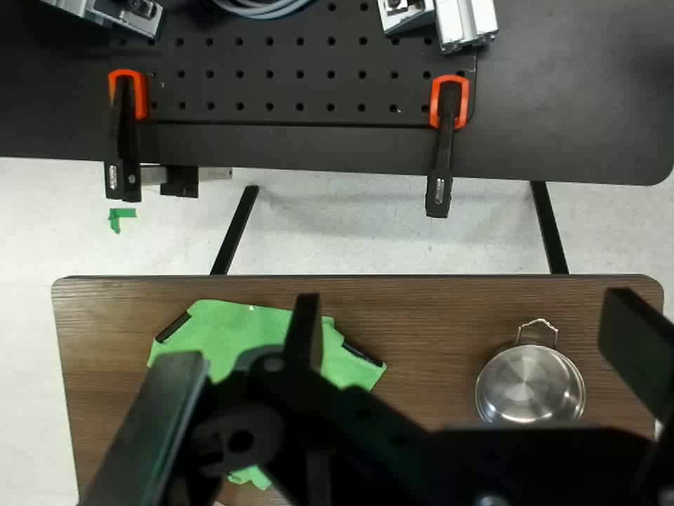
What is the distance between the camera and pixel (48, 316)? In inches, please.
Estimated at 59.3 inches.
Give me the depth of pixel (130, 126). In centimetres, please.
The camera is 49.3 centimetres from pixel (130, 126).
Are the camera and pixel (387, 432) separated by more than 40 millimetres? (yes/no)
yes
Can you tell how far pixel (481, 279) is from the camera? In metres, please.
Estimated at 0.500 metres.
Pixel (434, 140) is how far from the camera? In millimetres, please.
Depth: 462 millimetres.
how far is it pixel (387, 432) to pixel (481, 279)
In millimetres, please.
About 438 millimetres apart.
